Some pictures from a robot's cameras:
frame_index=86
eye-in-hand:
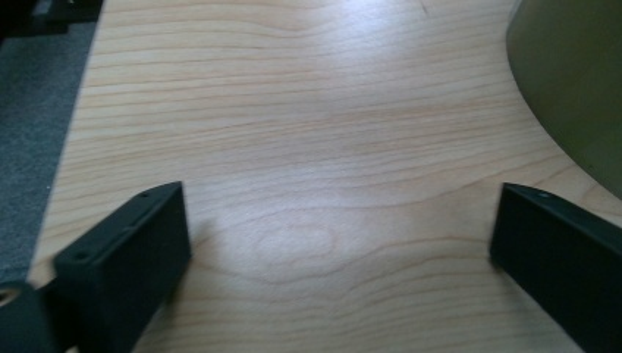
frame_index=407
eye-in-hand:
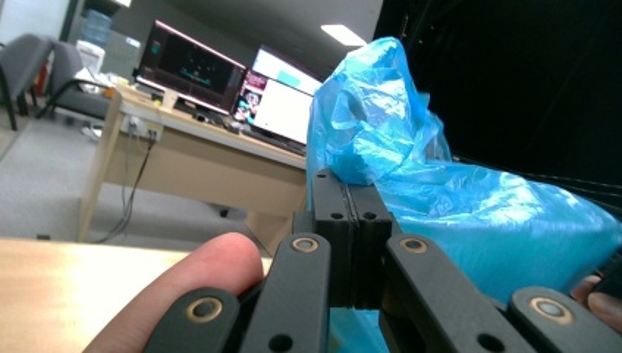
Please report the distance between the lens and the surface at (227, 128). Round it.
I'd estimate 1.82m.

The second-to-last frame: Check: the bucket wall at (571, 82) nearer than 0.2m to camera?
yes

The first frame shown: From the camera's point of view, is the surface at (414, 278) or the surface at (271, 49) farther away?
That would be the surface at (271, 49).

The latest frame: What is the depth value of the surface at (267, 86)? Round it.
It's 2.20m away.

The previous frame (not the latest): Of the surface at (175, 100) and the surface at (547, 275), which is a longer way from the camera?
The surface at (175, 100) is deeper.

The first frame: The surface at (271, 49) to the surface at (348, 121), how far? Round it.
Around 0.05m, point to point.

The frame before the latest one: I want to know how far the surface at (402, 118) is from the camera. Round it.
I'd say 0.12m.

